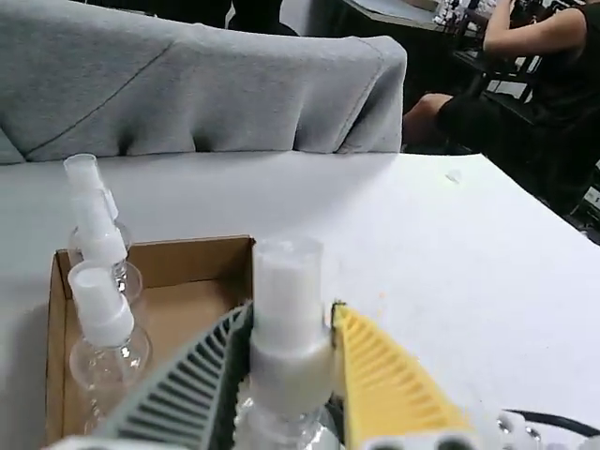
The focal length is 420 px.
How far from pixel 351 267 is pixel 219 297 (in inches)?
5.29

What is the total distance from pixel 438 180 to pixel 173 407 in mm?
567

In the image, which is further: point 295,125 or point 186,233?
point 295,125

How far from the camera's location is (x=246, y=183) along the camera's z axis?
51.0 centimetres

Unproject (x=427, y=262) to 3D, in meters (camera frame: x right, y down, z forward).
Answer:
(0.136, 0.037, 0.453)

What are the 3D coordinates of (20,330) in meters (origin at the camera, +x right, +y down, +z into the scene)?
(-0.212, 0.078, 0.321)

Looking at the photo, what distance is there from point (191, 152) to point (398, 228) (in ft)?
0.912

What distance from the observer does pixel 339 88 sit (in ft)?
1.774

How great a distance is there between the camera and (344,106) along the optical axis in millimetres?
559

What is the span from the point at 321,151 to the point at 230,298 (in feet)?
0.971

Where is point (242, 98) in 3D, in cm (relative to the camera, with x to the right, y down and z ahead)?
(-7.2, -15.8, 52.0)

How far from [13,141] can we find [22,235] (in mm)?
121

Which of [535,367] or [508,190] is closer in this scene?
[535,367]

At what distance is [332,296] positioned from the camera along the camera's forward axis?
0.395 m

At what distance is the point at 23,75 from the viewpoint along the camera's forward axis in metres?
0.401

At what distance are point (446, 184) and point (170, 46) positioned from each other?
1.288 feet

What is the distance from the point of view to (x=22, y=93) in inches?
16.18

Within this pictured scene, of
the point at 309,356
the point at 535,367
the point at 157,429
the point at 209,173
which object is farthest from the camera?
the point at 209,173

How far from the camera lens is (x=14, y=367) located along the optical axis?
0.299 m

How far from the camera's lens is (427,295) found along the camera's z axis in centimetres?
41.5

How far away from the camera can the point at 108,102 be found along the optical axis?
46.1 centimetres

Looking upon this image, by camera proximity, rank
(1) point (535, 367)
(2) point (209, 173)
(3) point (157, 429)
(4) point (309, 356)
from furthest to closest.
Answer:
(2) point (209, 173) > (1) point (535, 367) > (4) point (309, 356) > (3) point (157, 429)
